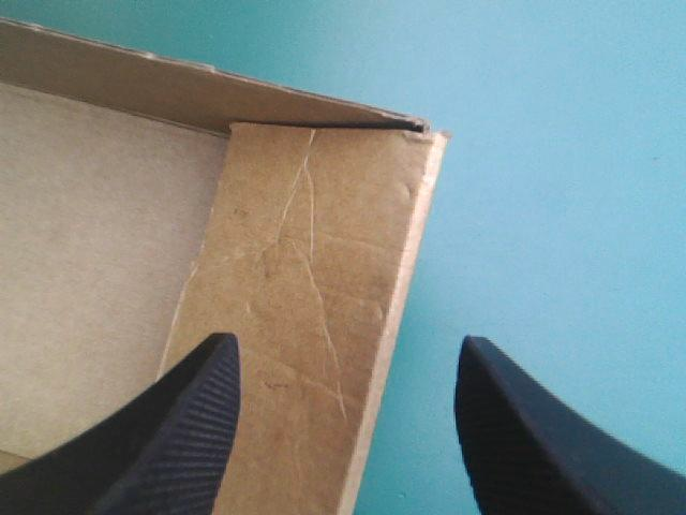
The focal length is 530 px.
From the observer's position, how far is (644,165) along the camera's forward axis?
238 millimetres

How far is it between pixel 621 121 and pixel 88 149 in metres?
0.239

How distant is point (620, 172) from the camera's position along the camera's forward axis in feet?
0.782

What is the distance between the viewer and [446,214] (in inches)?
9.59

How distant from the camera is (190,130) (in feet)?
0.788

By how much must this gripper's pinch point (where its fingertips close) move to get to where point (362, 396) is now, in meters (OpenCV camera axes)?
(0.005, 0.015, 0.031)

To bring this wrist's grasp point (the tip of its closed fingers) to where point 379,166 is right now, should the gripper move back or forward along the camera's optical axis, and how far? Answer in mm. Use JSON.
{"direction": "forward", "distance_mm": 42}

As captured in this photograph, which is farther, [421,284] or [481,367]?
[421,284]

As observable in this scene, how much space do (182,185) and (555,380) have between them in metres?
0.191

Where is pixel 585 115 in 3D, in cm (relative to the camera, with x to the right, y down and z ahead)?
(10.9, -5.2, 23.9)

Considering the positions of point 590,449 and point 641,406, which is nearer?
point 590,449

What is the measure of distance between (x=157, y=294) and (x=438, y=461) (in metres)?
0.148

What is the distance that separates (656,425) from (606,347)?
4.2 cm

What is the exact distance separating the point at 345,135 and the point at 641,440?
19.5 centimetres

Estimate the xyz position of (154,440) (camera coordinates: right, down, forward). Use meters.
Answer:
(-0.027, 0.030, 0.076)

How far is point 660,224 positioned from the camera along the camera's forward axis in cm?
23.8

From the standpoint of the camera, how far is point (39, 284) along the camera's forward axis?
0.240m

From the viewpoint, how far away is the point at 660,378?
24.0cm

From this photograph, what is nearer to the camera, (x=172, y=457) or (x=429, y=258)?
(x=172, y=457)

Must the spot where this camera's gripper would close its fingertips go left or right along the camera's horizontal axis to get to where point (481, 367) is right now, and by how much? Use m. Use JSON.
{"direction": "right", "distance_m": 0.026}

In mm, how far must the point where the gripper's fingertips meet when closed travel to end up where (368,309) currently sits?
37

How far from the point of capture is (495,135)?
0.242m

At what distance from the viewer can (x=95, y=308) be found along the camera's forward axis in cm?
23.8

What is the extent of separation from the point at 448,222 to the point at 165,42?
0.158 metres

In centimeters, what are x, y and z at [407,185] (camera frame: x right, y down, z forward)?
(2.0, -1.4, 15.7)
